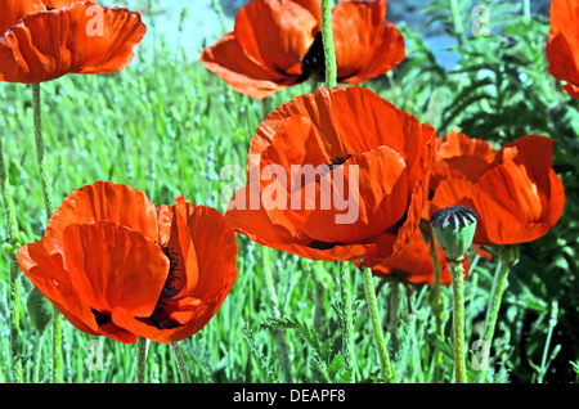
the poppy seed pod near column 454, row 230 grip opening = 22 millimetres
length estimate for the red poppy flower near column 131, row 264 = 113 millimetres
the poppy seed pod near column 454, row 230 depth (from camera) = 629 millimetres
closest between the dark flower center near column 314, row 59 and the poppy petal near column 207, row 286 = The poppy petal
